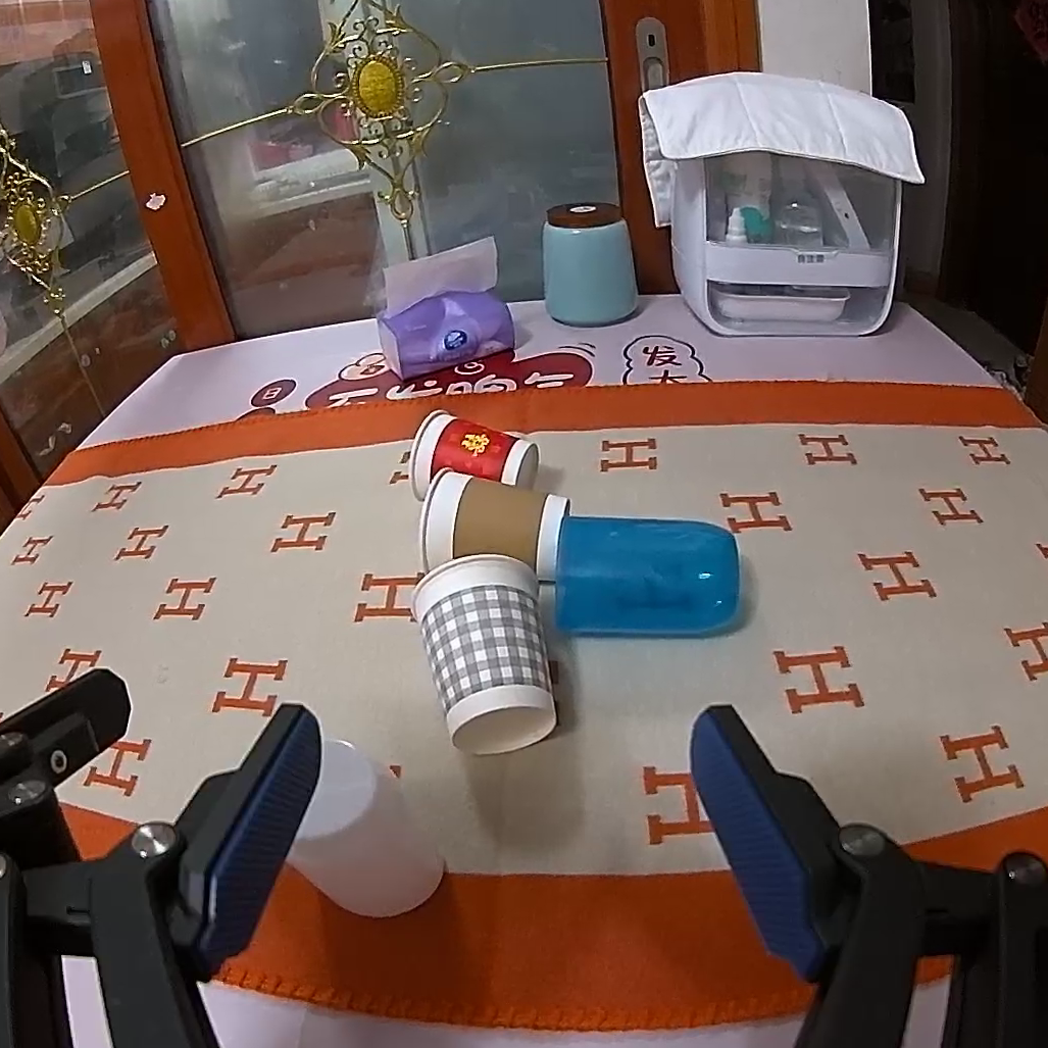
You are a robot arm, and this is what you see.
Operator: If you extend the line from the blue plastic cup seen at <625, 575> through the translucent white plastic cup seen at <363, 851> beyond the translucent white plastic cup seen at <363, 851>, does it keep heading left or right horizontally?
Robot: Left.
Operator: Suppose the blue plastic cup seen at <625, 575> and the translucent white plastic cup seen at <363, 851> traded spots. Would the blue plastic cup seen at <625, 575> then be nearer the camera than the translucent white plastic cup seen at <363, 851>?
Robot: Yes.
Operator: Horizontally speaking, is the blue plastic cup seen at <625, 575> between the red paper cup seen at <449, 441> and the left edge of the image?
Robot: No.
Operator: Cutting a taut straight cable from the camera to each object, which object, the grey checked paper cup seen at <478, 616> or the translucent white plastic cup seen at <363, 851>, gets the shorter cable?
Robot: The translucent white plastic cup.
